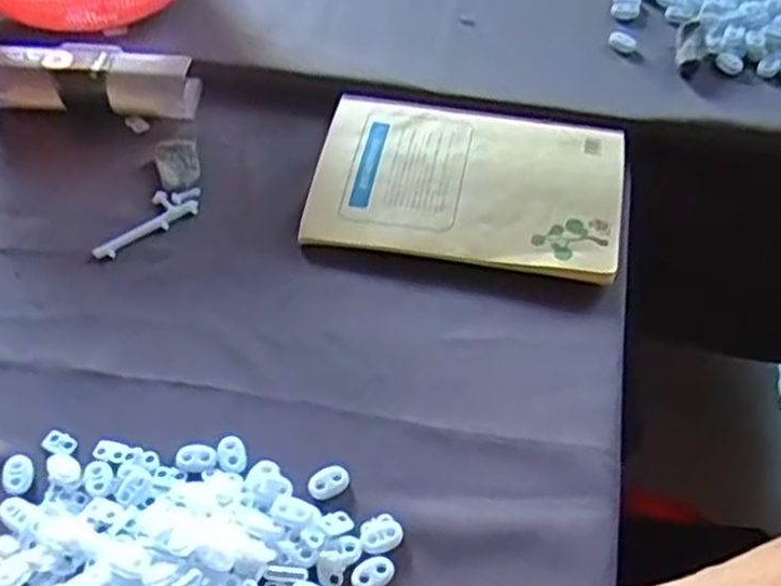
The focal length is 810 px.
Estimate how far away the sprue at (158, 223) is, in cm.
54.7
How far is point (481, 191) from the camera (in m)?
0.549
